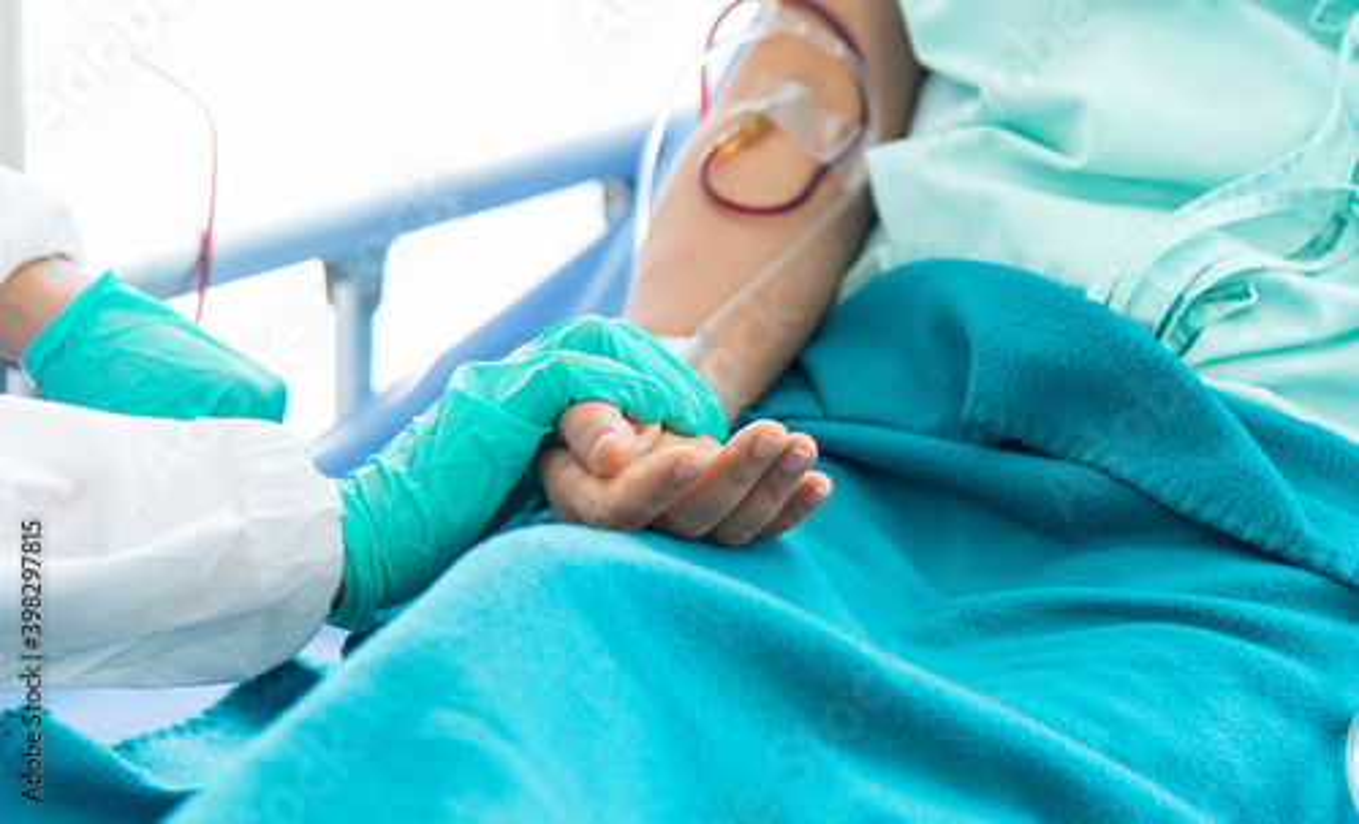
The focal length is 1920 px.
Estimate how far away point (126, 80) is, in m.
1.241
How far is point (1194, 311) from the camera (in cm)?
100.0
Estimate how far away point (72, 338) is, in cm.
97.9
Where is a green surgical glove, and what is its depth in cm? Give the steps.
Location: (496, 452)
Edge pixels: (330, 618), (653, 341)
Size in the image = √((653 - 330)² + (618 - 341)²) = 426 px
Real size ≈ 20.0 cm
Distance = focal length · real size / size in the image = 1920 · 20.0 / 426 = 90.1 cm
